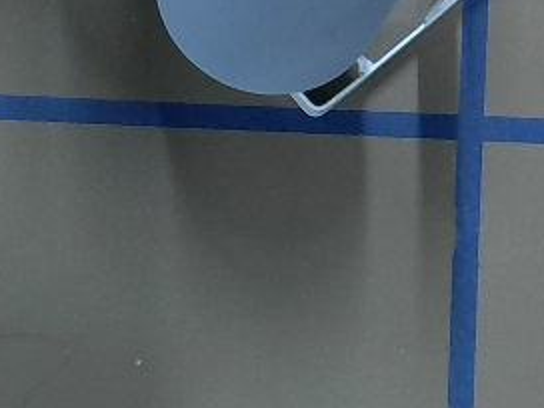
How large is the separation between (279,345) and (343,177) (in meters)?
0.072

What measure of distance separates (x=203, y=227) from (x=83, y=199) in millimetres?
50

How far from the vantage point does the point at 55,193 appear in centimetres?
36.7

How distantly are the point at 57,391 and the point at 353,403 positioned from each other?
11.9cm

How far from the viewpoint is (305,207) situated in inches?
14.72

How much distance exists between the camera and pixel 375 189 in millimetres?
376

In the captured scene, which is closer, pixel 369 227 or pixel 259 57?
pixel 259 57

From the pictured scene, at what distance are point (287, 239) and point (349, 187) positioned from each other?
33mm

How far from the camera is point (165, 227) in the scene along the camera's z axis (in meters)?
0.370

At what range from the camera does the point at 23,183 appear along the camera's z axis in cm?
36.6

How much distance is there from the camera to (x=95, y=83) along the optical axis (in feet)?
1.210

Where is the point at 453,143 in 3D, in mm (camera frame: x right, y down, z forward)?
(73, -25, 379)

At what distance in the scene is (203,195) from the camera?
1.218 feet

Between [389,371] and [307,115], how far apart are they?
0.108 meters

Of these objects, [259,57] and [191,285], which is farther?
[191,285]

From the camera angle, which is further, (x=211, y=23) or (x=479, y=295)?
(x=479, y=295)

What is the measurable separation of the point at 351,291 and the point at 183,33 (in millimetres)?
138

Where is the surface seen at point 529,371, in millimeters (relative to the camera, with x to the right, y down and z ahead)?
(102, 67, 377)

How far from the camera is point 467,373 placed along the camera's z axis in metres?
0.377

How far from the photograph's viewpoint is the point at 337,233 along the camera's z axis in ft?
1.229

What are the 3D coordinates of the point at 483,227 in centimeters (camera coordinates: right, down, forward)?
(8.4, 0.9, 37.8)
